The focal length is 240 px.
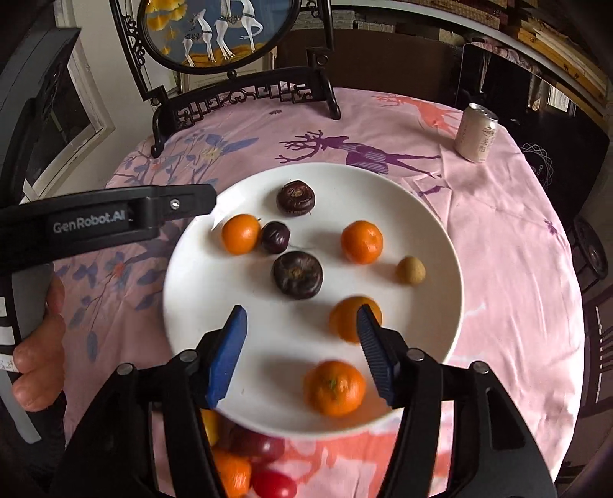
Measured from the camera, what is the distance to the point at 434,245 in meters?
0.189

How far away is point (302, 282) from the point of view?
183mm

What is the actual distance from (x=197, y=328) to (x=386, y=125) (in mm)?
413

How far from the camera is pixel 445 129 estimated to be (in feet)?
1.157

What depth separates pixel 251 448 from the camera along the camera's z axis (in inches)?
4.30

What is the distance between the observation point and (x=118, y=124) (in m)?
0.846

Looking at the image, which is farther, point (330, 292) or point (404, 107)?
point (404, 107)

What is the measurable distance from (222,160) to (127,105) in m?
1.196

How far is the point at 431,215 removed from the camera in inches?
7.76

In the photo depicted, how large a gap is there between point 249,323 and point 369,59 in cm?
108.3

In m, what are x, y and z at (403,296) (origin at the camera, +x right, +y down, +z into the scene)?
(0.086, 0.040, 0.188)

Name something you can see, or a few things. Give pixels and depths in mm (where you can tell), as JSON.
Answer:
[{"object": "counter", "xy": [517, 268]}, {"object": "plate", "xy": [433, 229], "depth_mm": 194}]

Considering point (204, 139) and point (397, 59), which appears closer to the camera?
point (204, 139)

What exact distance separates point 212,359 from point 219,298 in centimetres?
13.3

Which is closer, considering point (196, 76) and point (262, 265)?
point (262, 265)

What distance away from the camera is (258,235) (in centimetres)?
21.6

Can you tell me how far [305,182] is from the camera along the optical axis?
0.823ft

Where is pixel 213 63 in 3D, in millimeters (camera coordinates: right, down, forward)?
(-171, -355, 320)
